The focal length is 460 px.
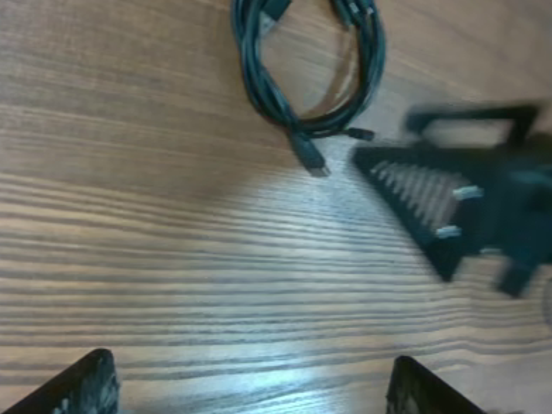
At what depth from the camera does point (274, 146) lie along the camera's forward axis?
1.053ft

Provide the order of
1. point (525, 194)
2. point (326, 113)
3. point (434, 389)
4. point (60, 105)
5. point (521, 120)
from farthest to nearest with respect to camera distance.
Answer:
point (326, 113), point (521, 120), point (60, 105), point (525, 194), point (434, 389)

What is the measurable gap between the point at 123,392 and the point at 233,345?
3.13 inches

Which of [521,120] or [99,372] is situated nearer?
[99,372]

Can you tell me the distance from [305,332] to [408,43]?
0.818 feet

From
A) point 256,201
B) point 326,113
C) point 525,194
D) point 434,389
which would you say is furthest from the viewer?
point 326,113

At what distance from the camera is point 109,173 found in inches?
10.24

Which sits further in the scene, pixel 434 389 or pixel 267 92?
pixel 267 92

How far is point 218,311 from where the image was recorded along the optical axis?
312mm

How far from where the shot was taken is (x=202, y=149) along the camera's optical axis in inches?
11.45

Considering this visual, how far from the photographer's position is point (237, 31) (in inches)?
11.39

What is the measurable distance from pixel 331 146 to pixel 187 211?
124 millimetres

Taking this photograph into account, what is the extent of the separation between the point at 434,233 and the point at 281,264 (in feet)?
0.453

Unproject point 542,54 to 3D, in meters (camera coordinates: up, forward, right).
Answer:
(0.162, 0.495, 0.283)

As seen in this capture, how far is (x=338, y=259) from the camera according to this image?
0.367m

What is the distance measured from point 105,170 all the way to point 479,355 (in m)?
0.441

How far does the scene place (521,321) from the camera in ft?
1.780

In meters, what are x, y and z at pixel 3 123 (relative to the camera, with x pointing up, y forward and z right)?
(0.042, 0.227, -0.139)

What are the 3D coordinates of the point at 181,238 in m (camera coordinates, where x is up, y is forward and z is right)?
(-0.020, 0.290, -0.061)

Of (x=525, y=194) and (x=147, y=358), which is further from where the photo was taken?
(x=147, y=358)

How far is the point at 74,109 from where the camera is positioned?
24.5 cm

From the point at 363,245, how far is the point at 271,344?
11.1cm

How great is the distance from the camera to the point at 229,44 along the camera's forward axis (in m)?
0.292
